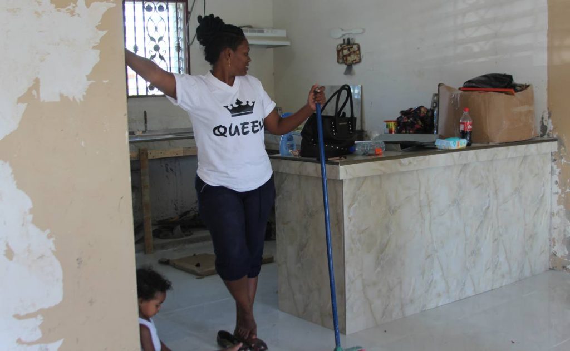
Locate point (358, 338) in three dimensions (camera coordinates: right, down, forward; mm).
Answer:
(358, 798, 3006)

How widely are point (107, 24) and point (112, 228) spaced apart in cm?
63

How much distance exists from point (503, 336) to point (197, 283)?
196cm

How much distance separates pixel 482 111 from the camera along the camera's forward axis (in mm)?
3752

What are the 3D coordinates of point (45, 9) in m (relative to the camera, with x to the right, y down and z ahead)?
(-0.69, -0.48, 1.76)

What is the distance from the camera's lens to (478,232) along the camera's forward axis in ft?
12.0

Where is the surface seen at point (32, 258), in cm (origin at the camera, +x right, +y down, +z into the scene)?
(-73, 24, 179)

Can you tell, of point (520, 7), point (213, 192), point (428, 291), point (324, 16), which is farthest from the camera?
point (324, 16)

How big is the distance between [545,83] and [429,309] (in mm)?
1717

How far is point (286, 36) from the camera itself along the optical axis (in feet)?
20.7

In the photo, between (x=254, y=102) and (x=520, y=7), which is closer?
(x=254, y=102)

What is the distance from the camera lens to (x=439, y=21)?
4672 mm

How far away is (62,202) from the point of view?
1827 mm

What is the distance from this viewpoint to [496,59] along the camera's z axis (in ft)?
14.0

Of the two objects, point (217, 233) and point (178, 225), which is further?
point (178, 225)

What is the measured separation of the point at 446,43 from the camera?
15.2ft

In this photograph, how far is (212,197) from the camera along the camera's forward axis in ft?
9.00

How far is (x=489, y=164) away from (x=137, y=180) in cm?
326

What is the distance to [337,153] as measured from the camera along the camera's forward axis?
3146 mm

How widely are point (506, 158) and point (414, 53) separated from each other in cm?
149

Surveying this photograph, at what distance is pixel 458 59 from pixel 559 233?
1431 mm

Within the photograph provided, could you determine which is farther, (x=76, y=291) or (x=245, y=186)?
(x=245, y=186)

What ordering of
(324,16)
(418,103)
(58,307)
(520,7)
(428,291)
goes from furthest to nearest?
(324,16)
(418,103)
(520,7)
(428,291)
(58,307)
